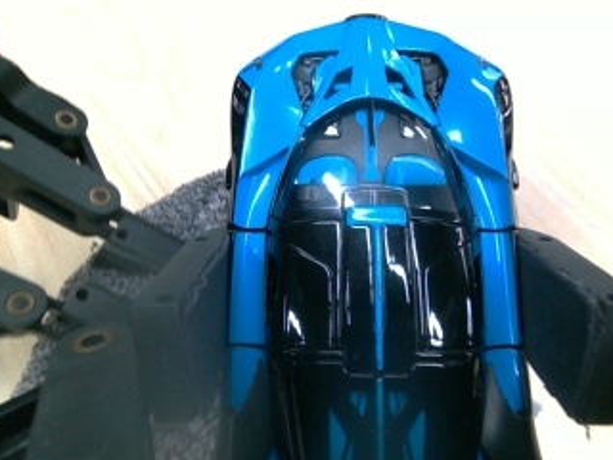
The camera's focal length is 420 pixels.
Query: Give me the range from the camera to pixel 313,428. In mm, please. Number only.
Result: 74
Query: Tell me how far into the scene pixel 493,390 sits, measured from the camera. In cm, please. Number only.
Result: 7.2
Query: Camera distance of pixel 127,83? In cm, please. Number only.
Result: 26.7
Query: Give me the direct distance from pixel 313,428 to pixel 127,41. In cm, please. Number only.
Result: 28.9
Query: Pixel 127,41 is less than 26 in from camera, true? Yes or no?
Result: yes
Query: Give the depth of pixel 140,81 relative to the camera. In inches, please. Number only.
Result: 10.5
